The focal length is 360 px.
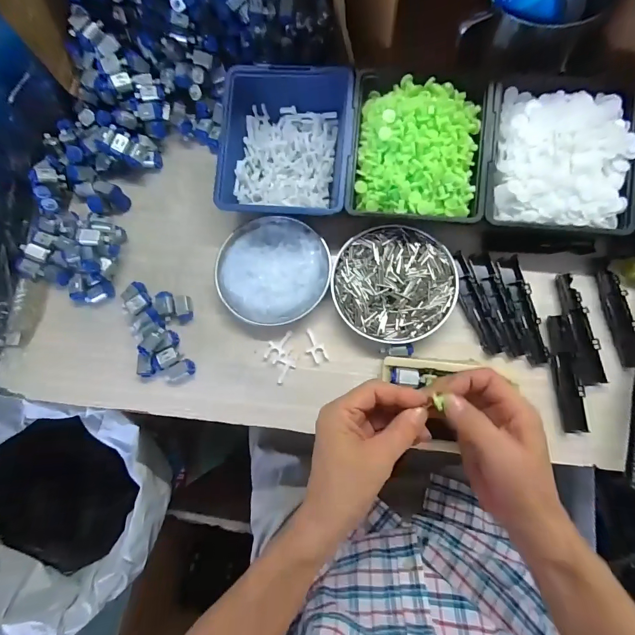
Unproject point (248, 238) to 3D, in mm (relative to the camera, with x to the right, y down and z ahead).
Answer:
(-83, -95, 431)

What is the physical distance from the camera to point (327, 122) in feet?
1.43

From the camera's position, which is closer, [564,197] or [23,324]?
[564,197]

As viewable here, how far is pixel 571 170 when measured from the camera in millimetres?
355

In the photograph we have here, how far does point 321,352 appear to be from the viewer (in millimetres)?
405

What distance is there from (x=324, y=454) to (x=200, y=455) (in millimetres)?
834

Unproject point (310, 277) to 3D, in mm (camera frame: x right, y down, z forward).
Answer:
(-8, -45, 410)

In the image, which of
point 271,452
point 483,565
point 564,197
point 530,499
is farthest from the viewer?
point 271,452

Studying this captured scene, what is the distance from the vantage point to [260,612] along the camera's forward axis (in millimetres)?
276

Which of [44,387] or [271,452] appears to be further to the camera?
[271,452]

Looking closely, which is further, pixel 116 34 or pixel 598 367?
pixel 116 34

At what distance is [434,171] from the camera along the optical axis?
368mm

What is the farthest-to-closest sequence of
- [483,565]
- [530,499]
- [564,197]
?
[483,565] > [564,197] > [530,499]

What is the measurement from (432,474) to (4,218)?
0.64 m

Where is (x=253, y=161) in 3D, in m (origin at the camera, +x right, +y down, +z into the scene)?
(-0.078, -0.193, 0.443)

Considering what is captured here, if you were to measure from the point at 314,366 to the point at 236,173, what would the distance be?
0.794 ft

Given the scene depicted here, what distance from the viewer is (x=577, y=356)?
0.38 m

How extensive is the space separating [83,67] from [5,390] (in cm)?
40.8

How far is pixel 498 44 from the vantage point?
41.5 centimetres

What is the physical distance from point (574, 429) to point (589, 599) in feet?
0.52

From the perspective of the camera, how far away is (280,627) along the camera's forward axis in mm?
283

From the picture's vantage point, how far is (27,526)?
2.210 ft

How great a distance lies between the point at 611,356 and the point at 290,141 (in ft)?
1.42
